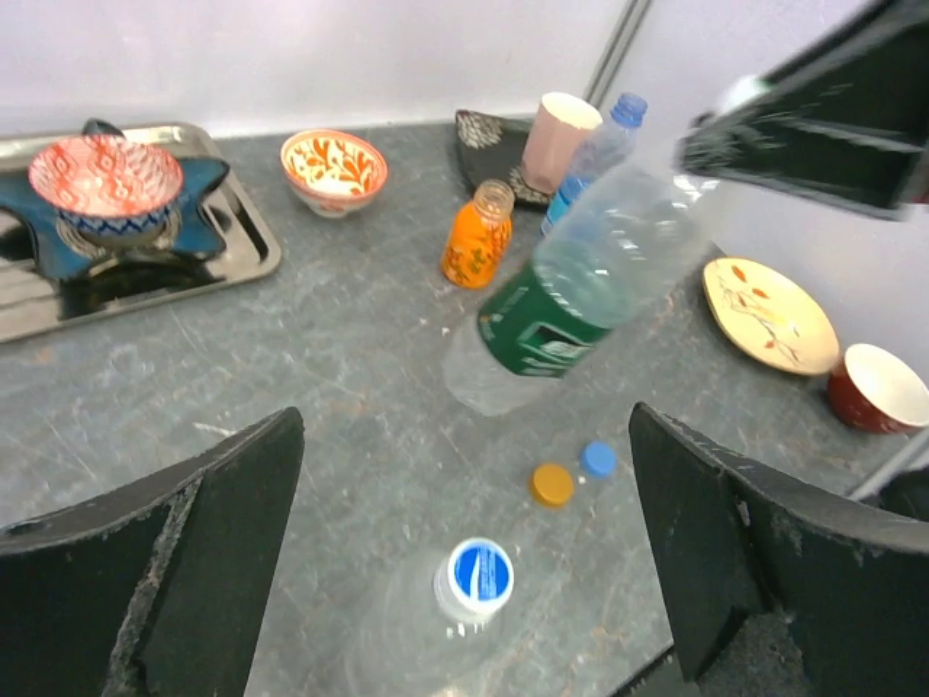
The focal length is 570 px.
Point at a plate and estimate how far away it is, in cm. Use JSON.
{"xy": [762, 311], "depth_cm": 77.5}
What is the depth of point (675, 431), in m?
0.123
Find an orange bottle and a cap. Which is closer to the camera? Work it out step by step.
Orange bottle: pixel (482, 228), depth ≈ 58.4 cm
Cap: pixel (472, 584), depth ≈ 23.4 cm
Depths: 23.4 < 58.4
Closer: cap
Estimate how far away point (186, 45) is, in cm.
61.0
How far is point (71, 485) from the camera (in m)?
0.404
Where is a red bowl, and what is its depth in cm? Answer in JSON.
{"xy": [878, 395], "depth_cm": 69.5}
